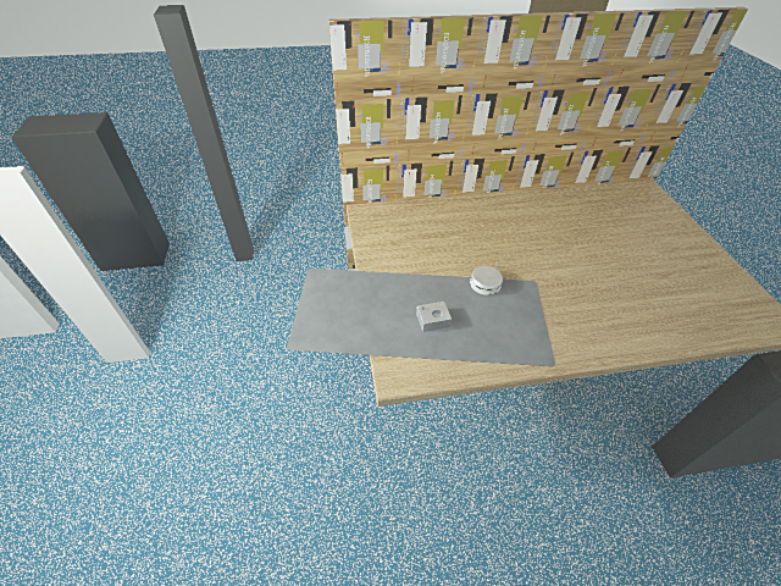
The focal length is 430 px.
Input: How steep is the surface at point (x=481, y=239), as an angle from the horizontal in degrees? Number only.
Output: 0
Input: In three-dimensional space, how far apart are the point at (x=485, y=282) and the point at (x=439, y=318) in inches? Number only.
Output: 7.1
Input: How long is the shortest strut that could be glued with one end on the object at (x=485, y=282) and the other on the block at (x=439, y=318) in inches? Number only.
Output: 4.4
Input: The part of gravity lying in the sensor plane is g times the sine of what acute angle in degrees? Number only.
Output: 43
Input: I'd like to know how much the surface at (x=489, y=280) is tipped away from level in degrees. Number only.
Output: 2
